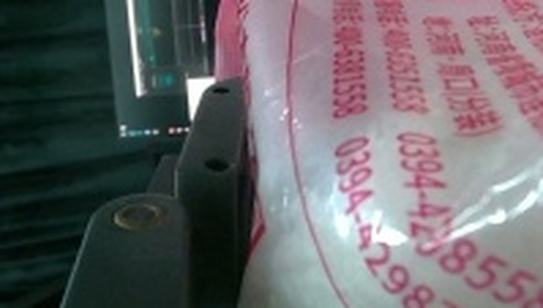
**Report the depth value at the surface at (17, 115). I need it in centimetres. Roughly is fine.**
227 centimetres

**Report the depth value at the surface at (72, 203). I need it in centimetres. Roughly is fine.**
234 centimetres

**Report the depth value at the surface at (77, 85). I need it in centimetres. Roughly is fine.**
225 centimetres

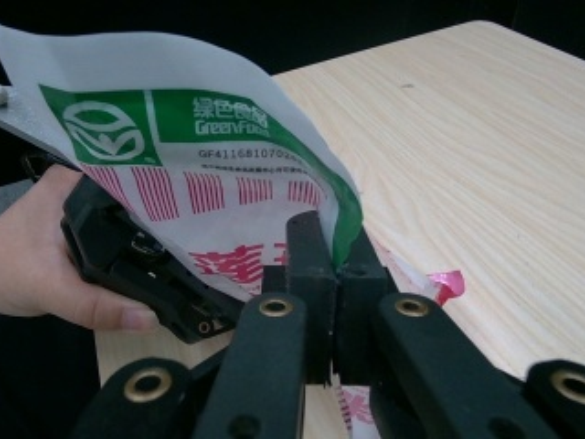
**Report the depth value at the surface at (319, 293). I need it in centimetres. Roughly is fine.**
8 centimetres

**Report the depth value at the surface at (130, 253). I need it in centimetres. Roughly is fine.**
17 centimetres

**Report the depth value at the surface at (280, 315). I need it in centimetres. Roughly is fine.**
7 centimetres

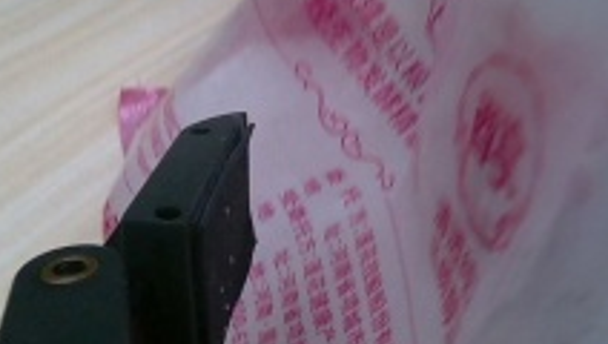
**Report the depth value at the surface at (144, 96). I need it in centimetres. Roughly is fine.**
21 centimetres

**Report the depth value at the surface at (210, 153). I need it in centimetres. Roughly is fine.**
9 centimetres

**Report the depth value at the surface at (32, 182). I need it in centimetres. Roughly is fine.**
19 centimetres

